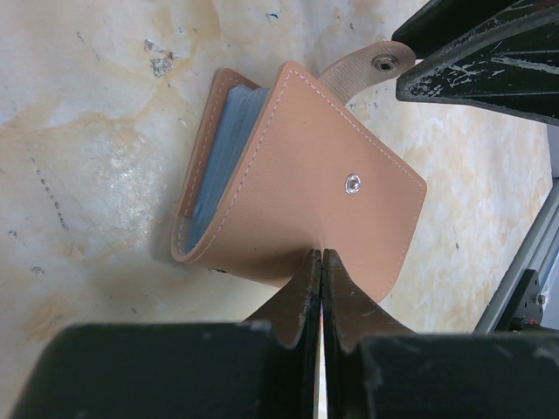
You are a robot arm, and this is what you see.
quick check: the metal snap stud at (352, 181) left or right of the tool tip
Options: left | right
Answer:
right
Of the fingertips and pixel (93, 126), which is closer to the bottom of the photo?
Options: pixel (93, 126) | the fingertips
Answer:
the fingertips
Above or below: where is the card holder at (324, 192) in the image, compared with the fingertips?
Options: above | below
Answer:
above
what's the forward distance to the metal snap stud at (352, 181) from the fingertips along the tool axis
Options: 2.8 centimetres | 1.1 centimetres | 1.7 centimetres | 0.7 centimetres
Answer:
2.8 centimetres
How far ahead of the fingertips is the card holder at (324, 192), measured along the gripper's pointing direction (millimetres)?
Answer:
18 millimetres
